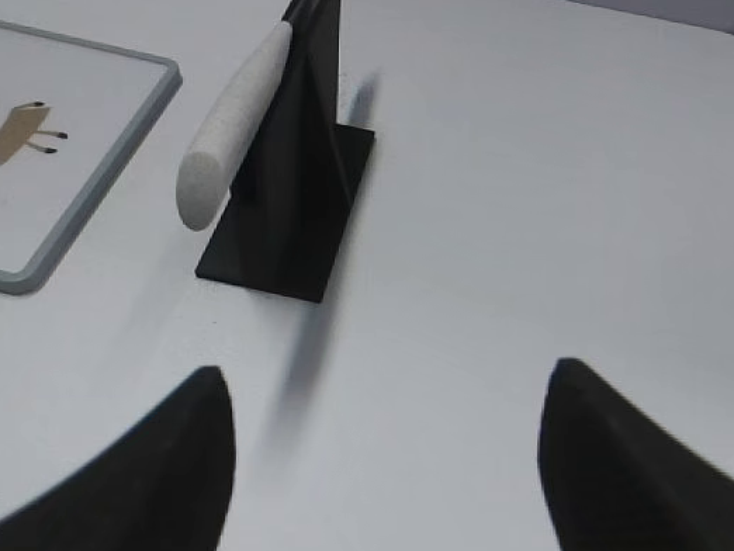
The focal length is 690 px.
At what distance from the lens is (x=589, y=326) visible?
16.28 inches

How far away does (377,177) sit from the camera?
18.91 inches

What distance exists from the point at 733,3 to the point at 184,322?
0.55 metres

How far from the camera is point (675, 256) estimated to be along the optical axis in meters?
0.45

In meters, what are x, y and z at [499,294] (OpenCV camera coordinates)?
(0.083, 0.012, 0.425)

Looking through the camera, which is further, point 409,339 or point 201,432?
point 409,339

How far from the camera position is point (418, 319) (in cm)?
41.0

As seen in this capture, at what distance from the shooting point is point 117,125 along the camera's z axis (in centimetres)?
48.4

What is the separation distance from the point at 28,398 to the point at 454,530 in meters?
0.23

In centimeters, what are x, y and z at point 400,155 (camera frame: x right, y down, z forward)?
(2.4, -8.7, 49.5)

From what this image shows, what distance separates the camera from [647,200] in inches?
18.94

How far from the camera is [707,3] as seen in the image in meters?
0.61

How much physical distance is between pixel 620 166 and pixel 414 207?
0.16 m

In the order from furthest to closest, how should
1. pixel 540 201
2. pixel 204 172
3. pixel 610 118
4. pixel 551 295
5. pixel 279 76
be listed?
1. pixel 610 118
2. pixel 540 201
3. pixel 551 295
4. pixel 279 76
5. pixel 204 172

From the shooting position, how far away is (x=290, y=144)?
0.38m

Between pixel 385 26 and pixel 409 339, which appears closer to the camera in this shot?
pixel 409 339

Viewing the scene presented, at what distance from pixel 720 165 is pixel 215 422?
19.82 inches
